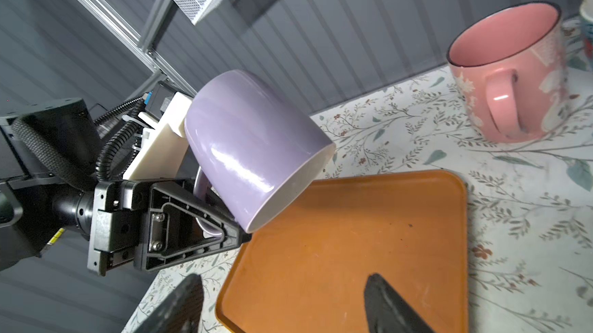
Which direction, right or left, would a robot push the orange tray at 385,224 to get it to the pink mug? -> right
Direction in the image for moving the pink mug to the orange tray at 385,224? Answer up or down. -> down
